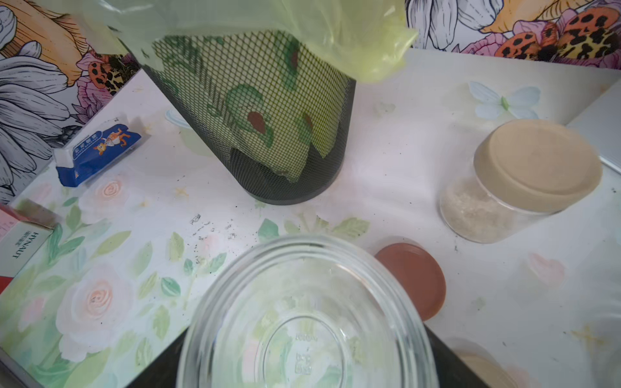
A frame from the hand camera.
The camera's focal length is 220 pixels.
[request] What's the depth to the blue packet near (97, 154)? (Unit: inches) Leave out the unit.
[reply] 14.9
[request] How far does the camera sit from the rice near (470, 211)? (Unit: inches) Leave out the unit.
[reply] 9.3
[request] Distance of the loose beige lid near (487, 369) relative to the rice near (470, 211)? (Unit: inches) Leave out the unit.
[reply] 5.9
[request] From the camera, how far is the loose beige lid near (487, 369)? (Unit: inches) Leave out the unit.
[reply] 8.7
